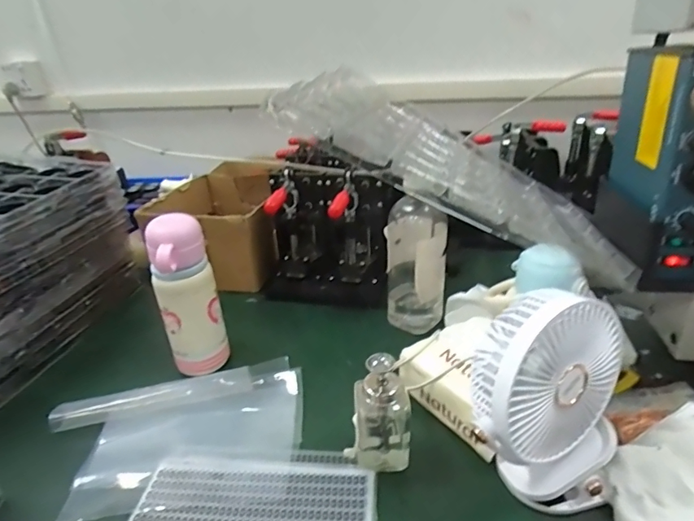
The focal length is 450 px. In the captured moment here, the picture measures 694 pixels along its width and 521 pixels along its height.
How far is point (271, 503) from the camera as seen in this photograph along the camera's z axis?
1.430ft

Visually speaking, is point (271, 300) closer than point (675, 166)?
No

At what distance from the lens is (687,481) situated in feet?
1.329

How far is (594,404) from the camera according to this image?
418 millimetres

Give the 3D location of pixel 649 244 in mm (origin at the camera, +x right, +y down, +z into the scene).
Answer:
(320, -17, 481)

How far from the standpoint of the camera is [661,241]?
48.3 centimetres

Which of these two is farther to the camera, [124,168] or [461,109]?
[124,168]

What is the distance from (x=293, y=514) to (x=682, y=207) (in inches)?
19.43

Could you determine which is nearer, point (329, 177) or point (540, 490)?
point (540, 490)

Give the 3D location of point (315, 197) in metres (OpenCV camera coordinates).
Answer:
(-0.054, -0.107, 0.772)

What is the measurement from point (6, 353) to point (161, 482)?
32.4 cm

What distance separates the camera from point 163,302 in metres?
0.574

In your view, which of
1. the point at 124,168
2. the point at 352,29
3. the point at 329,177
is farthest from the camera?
the point at 352,29

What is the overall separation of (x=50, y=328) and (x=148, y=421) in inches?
10.06

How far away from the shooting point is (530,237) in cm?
48.9

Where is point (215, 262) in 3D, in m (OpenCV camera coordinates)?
(-0.247, 0.004, 0.850)

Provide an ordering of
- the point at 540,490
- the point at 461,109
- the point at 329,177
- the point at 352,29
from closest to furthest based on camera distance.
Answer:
the point at 540,490 → the point at 329,177 → the point at 461,109 → the point at 352,29

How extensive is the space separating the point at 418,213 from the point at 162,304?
359mm

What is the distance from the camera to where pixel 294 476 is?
0.462 m

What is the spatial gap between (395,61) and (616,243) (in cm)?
131.4

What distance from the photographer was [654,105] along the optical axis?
48.1cm

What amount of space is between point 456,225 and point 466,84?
13.86 inches

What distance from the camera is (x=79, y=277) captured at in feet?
2.401
